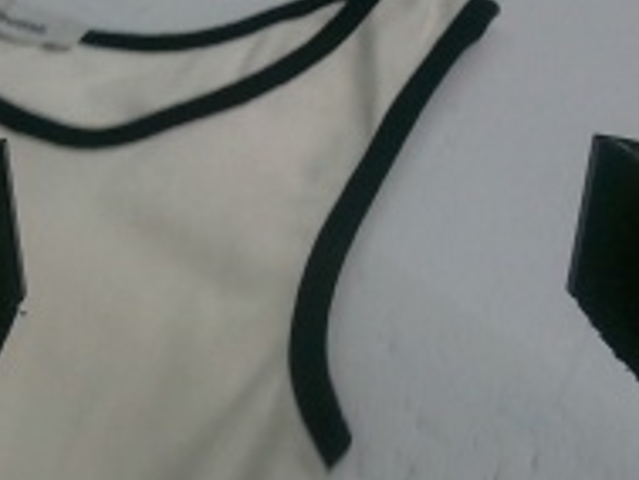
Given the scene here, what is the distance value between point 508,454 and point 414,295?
4.5 centimetres

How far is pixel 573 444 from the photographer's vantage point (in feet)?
0.615

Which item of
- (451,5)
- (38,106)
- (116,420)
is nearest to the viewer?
(116,420)

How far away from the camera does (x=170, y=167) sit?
0.218 meters

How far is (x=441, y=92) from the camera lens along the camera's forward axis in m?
0.249

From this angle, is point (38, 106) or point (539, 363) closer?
point (539, 363)

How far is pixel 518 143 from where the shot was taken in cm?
24.0

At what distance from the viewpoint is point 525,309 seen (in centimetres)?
20.6

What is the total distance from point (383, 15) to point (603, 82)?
7.8 cm

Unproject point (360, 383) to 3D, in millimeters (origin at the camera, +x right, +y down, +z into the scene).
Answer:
(9, 35, 188)

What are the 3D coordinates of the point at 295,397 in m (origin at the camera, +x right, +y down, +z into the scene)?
(-0.006, 0.037, 0.180)

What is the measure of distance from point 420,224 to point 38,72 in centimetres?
13.3

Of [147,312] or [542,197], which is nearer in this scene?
[147,312]

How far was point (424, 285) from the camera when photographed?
20.6cm

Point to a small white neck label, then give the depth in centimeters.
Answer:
[5,18], 24.6 centimeters

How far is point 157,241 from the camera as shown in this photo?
20.3 cm

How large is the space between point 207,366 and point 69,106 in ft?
0.329

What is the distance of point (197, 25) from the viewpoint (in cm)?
25.4
